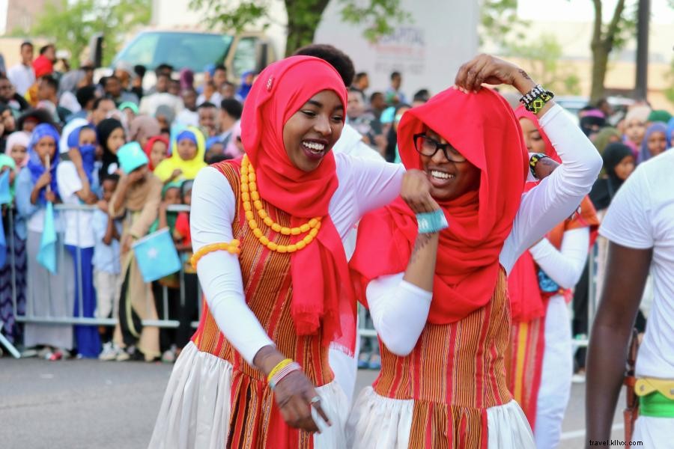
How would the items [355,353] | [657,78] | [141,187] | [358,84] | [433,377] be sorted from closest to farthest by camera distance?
[433,377] → [355,353] → [141,187] → [358,84] → [657,78]

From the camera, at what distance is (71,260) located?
9.71 meters

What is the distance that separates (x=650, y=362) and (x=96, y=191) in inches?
284

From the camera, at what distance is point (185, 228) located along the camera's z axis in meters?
9.32

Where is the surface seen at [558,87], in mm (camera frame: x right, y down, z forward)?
(14617, -9077, 72125)

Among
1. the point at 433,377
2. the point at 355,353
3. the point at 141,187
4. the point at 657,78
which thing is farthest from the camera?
the point at 657,78

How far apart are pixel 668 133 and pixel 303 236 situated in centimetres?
783

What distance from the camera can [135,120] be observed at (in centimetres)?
1159

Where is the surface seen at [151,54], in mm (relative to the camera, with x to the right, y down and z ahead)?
(-3018, -2774, 17781)

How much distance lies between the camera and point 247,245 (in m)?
3.72

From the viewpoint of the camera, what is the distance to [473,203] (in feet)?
11.7

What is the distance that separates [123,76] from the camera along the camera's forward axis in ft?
51.2

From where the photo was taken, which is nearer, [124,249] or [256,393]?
[256,393]

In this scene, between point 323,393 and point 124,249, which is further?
point 124,249

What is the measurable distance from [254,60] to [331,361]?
14.1 meters

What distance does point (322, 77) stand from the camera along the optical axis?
12.1ft

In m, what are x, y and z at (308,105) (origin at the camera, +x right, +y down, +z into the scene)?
(-0.09, -0.40, 3.67)

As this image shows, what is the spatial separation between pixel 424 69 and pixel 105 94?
663 cm

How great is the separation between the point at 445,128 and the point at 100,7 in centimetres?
4738

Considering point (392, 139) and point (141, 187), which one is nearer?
point (141, 187)

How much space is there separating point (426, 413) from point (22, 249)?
695 cm

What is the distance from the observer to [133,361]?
962 centimetres

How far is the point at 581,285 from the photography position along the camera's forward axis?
9852 millimetres
